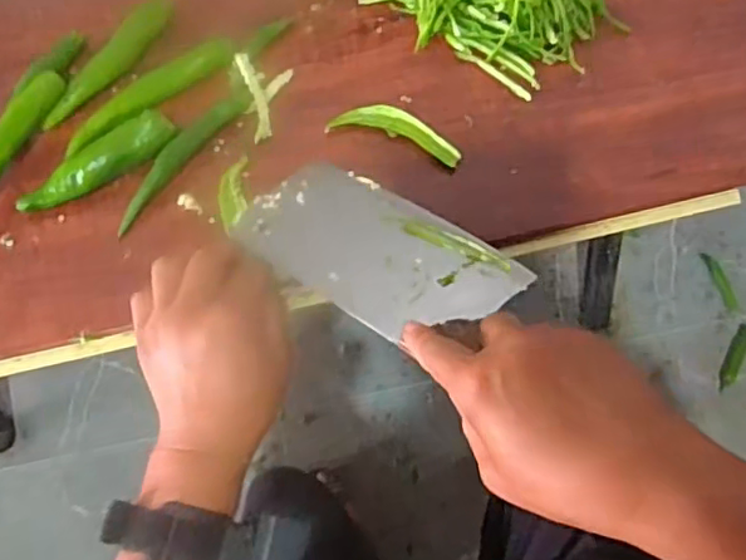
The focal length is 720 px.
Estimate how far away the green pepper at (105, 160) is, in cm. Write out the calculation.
Opposite edges: (19, 211), (168, 118)
Real size ≈ 11.8 cm
Size in pixels = sqrt((168 - 19)^2 + (211 - 118)^2) = 176 px
Depth = focal length * real size / size in pixels = 720 * 11.8 / 176 = 48.3 cm
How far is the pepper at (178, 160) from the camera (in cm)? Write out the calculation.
Opposite edges: (249, 94), (118, 228)
Real size ≈ 12.9 cm
Size in pixels = sqrt((249 - 118)^2 + (228 - 94)^2) = 187 px
Depth = focal length * real size / size in pixels = 720 * 12.9 / 187 = 49.7 cm
